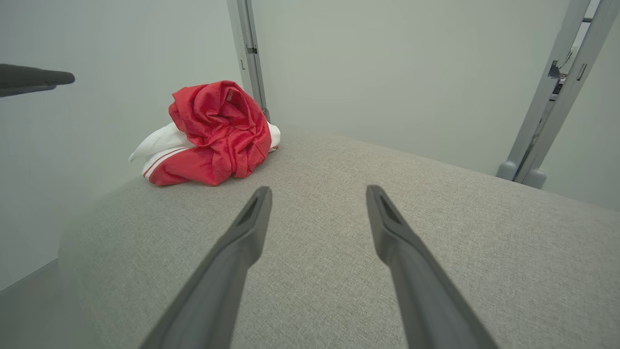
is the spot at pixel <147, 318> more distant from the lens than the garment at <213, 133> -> Nope
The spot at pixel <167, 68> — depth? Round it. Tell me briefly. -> 74 centimeters.
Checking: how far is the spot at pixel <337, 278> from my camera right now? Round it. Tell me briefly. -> Depth: 24 centimeters.
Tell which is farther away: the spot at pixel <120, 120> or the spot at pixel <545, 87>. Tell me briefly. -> The spot at pixel <120, 120>.
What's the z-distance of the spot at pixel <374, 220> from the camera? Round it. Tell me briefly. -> It's about 9 centimeters away.
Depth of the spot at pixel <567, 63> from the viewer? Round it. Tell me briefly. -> It's about 50 centimeters away.
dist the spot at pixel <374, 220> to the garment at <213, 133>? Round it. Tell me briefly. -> The distance is about 35 centimeters.
